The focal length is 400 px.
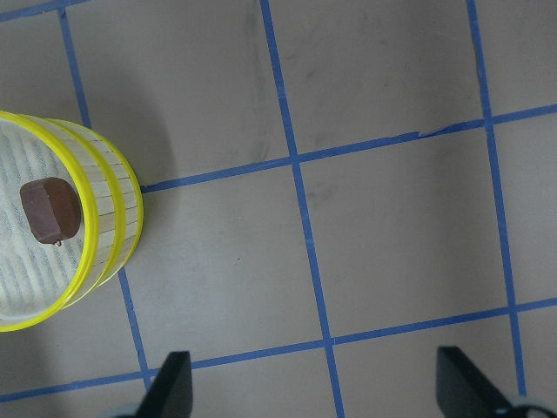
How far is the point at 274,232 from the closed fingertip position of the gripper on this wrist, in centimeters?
34.4

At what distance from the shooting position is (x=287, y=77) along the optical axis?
479 mm

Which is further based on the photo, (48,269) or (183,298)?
(183,298)

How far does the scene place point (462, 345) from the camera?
1.685 ft

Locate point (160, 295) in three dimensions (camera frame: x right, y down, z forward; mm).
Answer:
(-158, 115, 516)

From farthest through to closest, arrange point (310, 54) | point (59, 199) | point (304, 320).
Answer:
point (304, 320) → point (310, 54) → point (59, 199)

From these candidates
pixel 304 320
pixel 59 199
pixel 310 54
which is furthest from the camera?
pixel 304 320

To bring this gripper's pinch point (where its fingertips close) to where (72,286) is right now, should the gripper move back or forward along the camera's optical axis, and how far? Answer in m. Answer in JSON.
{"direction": "forward", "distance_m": 0.223}

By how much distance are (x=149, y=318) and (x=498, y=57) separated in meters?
0.534

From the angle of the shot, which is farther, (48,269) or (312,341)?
(312,341)

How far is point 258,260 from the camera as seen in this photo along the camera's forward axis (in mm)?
507

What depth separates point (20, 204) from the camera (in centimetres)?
41.7

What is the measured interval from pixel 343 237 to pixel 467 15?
29.8cm

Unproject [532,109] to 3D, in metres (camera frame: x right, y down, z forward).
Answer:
(0.295, -0.115, 0.476)

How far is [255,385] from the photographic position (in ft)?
1.729

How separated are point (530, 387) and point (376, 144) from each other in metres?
0.374

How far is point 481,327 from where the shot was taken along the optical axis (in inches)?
20.08

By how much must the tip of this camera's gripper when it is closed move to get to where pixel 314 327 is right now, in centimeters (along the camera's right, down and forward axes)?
(2.9, 9.6, 35.6)

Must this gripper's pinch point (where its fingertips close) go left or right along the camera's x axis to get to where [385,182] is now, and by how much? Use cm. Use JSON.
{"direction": "right", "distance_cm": 11.4}

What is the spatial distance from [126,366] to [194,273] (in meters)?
0.157

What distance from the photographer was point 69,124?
45.0 cm

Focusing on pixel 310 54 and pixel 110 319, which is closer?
pixel 310 54

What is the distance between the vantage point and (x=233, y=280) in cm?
51.1

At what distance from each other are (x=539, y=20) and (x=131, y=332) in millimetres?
627

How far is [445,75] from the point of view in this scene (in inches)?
18.67

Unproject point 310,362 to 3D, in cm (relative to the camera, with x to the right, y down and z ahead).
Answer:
(3.4, 20.3, 52.1)

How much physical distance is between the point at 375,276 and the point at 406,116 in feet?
0.656
